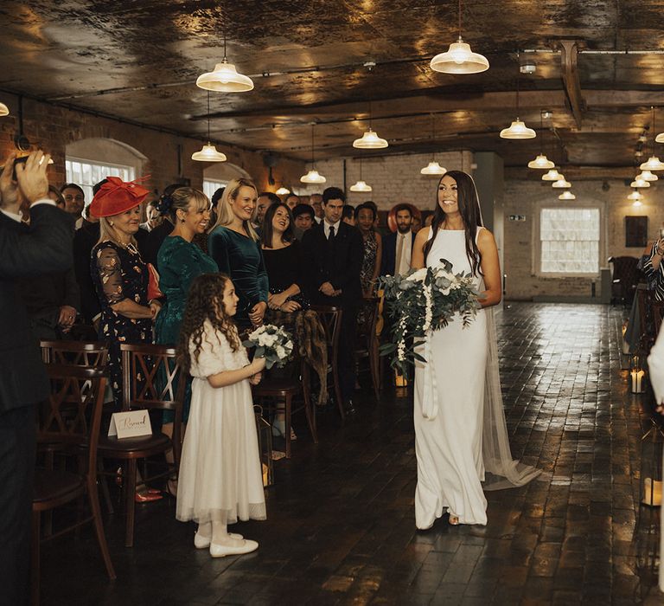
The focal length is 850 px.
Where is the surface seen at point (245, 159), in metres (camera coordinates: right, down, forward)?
(-1.67, -2.78, 16.55)

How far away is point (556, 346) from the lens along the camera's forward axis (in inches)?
477

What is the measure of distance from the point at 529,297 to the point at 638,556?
20.2m

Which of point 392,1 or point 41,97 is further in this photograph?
point 41,97

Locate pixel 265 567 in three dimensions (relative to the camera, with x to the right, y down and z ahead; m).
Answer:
(-0.29, 1.17, 3.76)

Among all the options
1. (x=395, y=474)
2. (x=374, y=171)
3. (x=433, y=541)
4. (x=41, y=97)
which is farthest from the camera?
(x=374, y=171)

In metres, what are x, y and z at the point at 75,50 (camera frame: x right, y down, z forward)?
(-2.52, -2.48, 8.37)

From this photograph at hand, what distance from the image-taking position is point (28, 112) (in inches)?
417

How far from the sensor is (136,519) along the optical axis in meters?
4.44

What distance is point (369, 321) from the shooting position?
26.9 ft

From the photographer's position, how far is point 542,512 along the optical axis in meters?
4.54

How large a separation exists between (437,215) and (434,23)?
3844 mm

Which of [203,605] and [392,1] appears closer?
[203,605]

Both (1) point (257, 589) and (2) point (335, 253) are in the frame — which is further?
(2) point (335, 253)

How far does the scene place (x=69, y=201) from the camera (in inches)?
278

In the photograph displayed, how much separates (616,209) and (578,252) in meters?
1.52

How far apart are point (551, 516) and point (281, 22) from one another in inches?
196

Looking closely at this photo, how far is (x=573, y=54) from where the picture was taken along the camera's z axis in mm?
8562

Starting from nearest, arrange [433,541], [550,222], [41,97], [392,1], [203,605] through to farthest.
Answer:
[203,605] < [433,541] < [392,1] < [41,97] < [550,222]

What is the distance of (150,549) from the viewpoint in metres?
4.01

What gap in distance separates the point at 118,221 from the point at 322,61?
505 centimetres

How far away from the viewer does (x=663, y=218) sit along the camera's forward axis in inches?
893

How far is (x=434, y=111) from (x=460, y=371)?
330 inches
